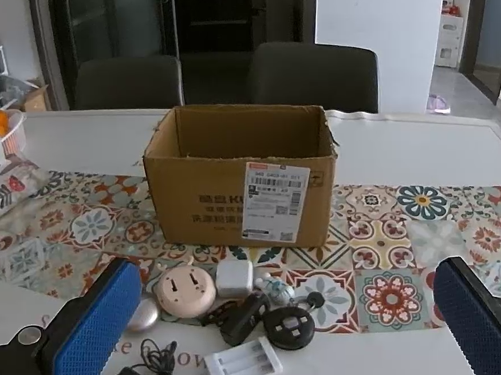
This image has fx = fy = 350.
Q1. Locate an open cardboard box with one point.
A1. (240, 175)

